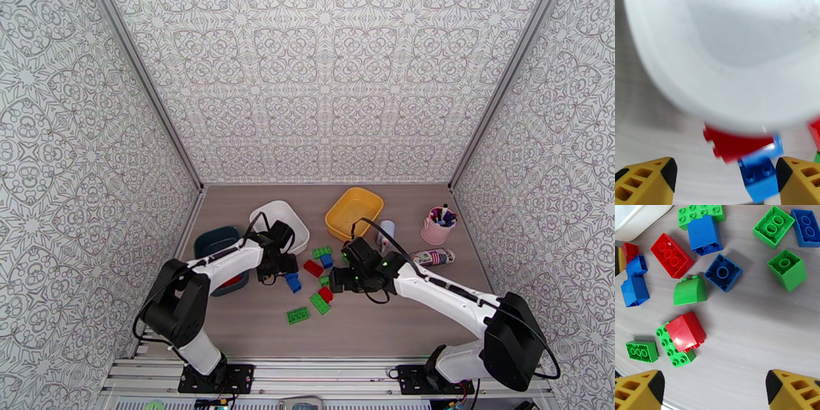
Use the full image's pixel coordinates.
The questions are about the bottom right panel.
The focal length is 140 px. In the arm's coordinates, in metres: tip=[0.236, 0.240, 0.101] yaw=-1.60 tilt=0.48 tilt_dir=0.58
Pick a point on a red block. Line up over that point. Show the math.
Red block: pixel (684, 331)
Going straight down, the gripper lands at: (740, 341)
Gap right in the image ≈ -0.060 m
Gap up in the image ≈ 0.017 m
Image right, in the arm's axes = (cos(yaw), sin(yaw)) = (cos(-1.60), sin(-1.60)) = (-0.029, -1.000)
Image up, in the arm's axes = (-sin(yaw), cos(yaw)) = (1.000, -0.029)
Move = gap right * image right + gap up * image up = -0.060 * (-0.029, -1.000) + 0.017 * (1.000, -0.029) = (0.019, 0.060) m
Goal = tip + move = (0.236, 0.240) + (0.019, 0.060) = (0.255, 0.300) m
Distance to move = sqrt(0.019^2 + 0.060^2) = 0.063 m
Lined up before the move (within 0.02 m)? 0.063 >= 0.02, so no
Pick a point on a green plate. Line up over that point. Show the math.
Green plate: pixel (674, 356)
Going straight down, the gripper lands at: (740, 341)
Gap right in the image ≈ -0.088 m
Gap up in the image ≈ -0.026 m
Image right, in the arm's axes = (cos(yaw), sin(yaw)) = (cos(-1.60), sin(-1.60)) = (-0.029, -1.000)
Image up, in the arm's axes = (-sin(yaw), cos(yaw)) = (1.000, -0.029)
Move = gap right * image right + gap up * image up = -0.088 * (-0.029, -1.000) + (-0.026) * (1.000, -0.029) = (-0.023, 0.089) m
Goal = tip + move = (0.236, 0.240) + (-0.023, 0.089) = (0.213, 0.329) m
Distance to move = sqrt((-0.023)^2 + 0.089^2) = 0.092 m
Lined up before the move (within 0.02 m)? 0.092 >= 0.02, so no
